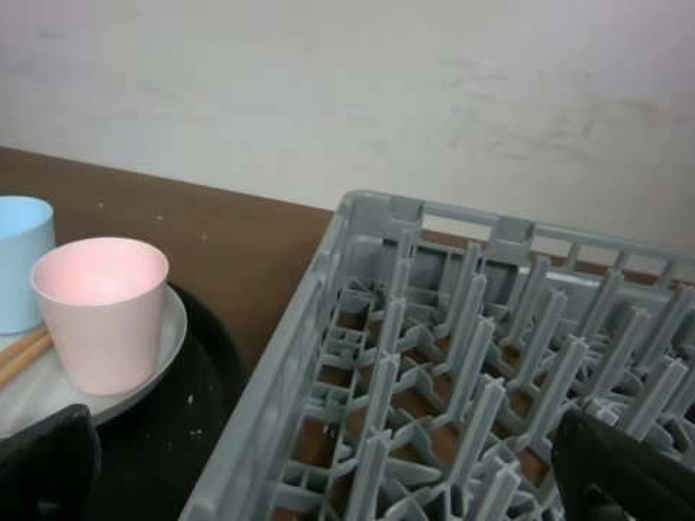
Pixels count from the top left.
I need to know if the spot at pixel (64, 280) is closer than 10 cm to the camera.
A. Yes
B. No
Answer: B
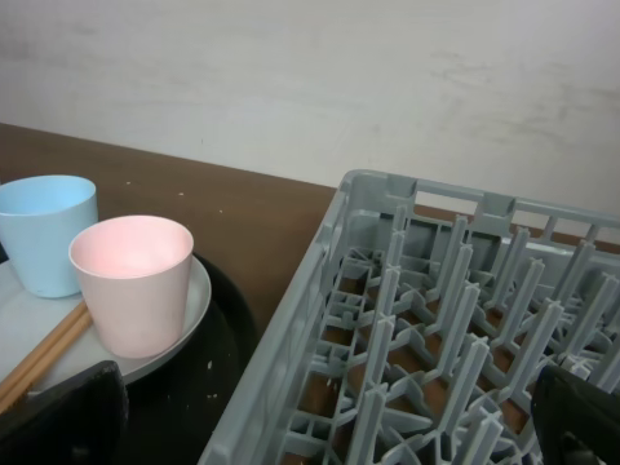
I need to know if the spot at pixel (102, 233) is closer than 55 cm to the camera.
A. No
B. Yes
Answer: B
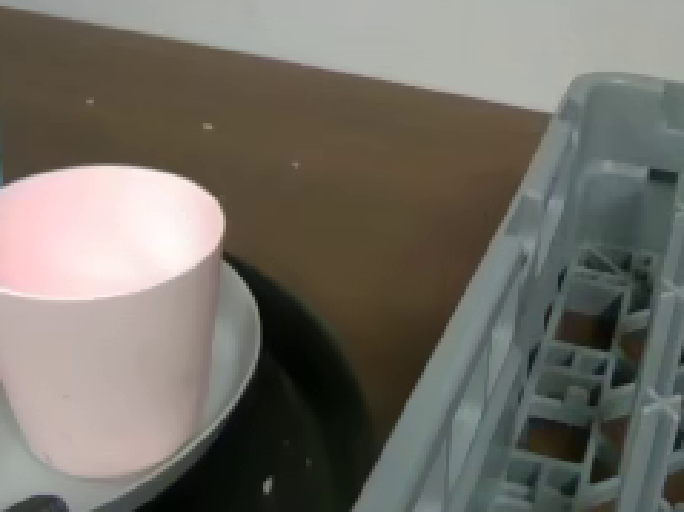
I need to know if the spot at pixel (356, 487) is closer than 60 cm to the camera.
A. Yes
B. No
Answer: A
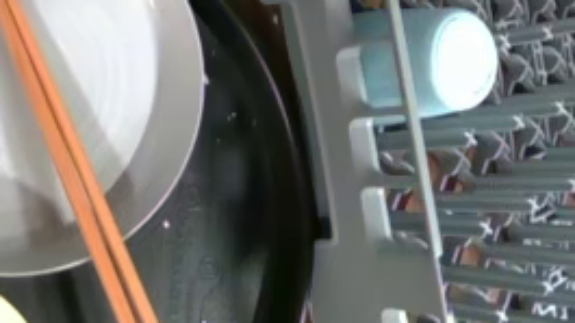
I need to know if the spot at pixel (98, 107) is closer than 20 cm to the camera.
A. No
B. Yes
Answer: A
